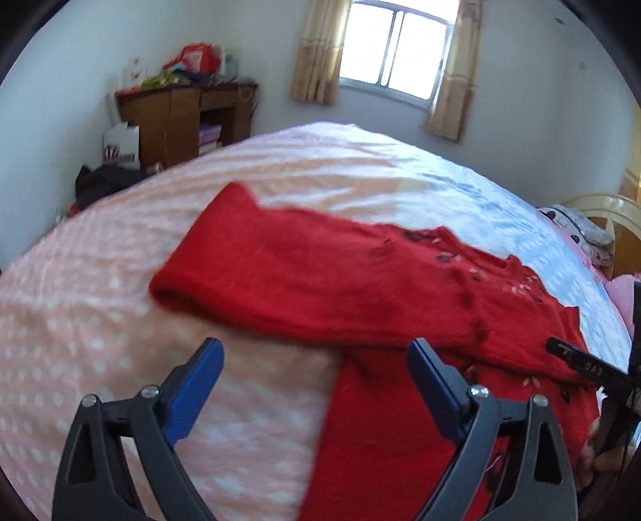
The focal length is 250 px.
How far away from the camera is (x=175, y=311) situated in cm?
13.4

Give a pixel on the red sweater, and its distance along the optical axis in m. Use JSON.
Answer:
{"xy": [320, 280], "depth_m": 0.177}

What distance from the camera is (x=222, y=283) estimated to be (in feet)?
0.459

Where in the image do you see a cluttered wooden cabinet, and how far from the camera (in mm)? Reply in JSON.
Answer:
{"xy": [188, 116], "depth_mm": 1140}

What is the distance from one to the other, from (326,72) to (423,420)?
2138 mm

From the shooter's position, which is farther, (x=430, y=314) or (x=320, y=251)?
(x=320, y=251)

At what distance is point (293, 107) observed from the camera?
5.767 feet

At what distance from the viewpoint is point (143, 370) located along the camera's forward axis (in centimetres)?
10.1

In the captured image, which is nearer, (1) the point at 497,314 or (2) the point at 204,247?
(2) the point at 204,247

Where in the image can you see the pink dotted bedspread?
[80, 320]

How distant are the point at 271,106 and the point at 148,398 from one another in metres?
2.312

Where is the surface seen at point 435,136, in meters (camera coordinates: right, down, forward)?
(0.999, -1.116, 1.586)

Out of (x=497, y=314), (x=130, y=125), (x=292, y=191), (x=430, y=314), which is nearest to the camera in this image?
(x=430, y=314)

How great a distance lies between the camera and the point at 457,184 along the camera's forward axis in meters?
0.606

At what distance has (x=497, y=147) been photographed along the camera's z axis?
140.0 centimetres

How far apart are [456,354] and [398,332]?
0.054m

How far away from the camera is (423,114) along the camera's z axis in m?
1.531

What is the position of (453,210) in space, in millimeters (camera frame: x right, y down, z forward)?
(273, -122, 408)

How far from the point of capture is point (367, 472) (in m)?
0.090

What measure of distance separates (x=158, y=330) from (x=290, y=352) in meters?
0.080
